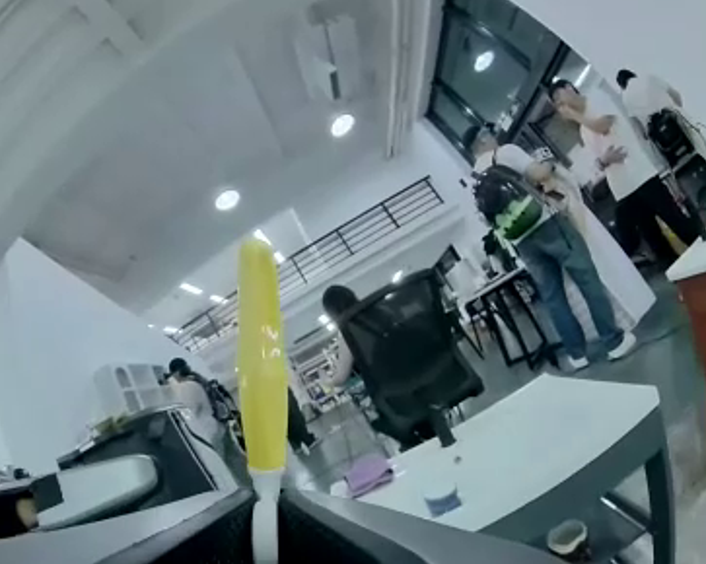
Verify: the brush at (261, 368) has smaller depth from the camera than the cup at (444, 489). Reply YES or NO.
YES
